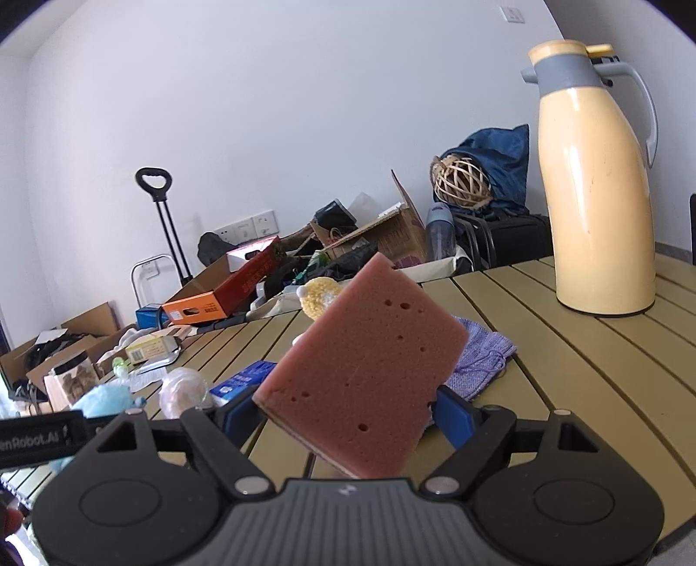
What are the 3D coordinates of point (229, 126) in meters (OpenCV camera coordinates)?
(-0.465, -0.728, 1.038)

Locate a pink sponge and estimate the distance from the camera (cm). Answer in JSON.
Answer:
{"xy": [363, 368], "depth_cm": 12.6}

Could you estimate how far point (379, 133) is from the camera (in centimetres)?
100.9

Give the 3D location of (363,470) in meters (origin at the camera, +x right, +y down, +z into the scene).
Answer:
(0.005, 0.058, 0.110)

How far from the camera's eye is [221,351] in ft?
1.739

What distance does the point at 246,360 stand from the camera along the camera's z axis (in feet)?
1.484

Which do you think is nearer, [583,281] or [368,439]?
[368,439]

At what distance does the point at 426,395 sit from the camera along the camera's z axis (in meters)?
0.131

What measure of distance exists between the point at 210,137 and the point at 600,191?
128.5 cm

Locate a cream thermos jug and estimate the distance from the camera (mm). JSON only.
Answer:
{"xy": [598, 183], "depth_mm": 231}

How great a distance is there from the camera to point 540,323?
1.018 feet

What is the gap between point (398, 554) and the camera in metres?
0.039

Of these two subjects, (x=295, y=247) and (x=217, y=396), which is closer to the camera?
(x=217, y=396)

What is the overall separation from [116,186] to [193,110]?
0.520 m

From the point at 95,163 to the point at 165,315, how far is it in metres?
1.091

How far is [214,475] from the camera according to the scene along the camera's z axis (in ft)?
0.199

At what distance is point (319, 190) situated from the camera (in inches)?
43.03

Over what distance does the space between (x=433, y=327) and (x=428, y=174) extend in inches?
40.98

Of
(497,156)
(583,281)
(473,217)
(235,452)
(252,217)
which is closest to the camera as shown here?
(235,452)
